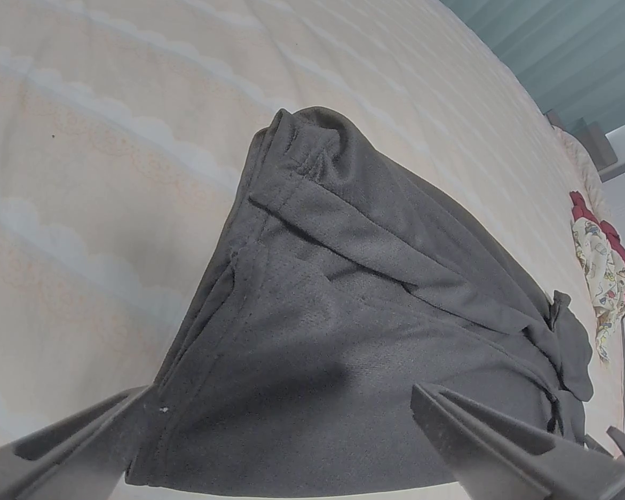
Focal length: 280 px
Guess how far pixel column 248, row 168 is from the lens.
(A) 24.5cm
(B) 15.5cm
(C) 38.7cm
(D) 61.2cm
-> B
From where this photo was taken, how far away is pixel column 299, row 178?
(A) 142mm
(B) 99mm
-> A
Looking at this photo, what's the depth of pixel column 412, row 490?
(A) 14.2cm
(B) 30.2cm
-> A
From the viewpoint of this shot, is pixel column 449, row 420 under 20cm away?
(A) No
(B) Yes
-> B
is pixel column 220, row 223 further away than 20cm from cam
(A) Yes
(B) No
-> B
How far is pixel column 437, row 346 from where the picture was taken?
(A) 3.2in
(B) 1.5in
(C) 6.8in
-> C
